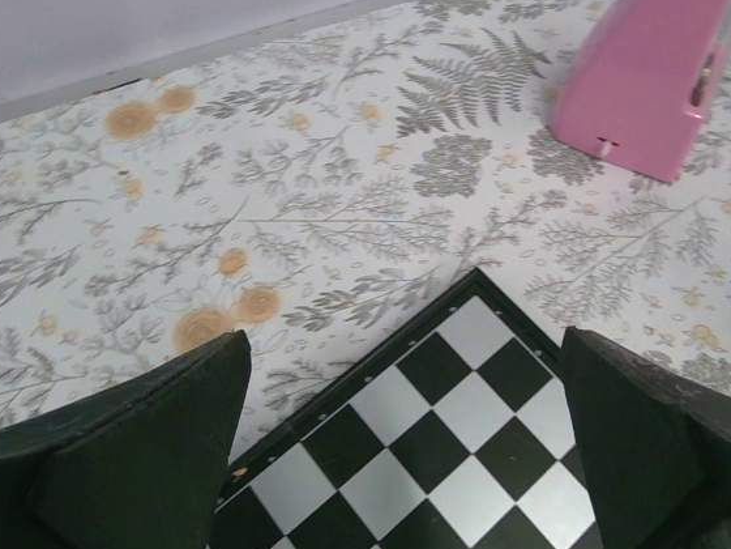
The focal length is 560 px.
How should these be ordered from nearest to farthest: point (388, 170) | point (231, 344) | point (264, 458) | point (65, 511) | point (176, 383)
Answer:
point (65, 511) → point (176, 383) → point (231, 344) → point (264, 458) → point (388, 170)

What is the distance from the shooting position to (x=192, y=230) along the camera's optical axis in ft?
1.389

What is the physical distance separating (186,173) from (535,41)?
32.1 cm

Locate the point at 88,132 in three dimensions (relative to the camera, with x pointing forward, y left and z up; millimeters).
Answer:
(469, 222, 115)

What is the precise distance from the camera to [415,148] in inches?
17.49

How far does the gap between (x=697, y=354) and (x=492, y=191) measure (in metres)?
0.184

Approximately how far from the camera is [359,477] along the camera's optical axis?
32.2cm

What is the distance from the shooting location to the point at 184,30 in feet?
1.664

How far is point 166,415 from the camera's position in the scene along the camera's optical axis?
104 mm

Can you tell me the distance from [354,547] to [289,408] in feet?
0.310

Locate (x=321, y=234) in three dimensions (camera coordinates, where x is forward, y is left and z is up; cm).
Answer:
(41.6, 3.1, 2.9)

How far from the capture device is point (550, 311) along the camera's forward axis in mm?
379

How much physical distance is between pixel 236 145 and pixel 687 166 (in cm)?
35.8

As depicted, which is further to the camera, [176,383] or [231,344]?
[231,344]

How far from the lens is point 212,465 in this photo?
0.126 m

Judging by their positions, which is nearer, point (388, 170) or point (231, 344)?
point (231, 344)

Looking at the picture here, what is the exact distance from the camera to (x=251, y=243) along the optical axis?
0.416 m

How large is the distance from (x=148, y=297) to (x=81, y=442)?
0.341 metres

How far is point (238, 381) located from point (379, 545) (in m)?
0.206

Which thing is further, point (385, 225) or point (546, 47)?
point (546, 47)

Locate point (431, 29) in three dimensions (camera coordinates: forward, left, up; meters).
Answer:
(0.499, -0.060, 0.221)

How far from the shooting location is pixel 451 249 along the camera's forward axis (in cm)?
40.4

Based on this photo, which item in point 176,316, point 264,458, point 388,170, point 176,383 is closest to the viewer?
point 176,383
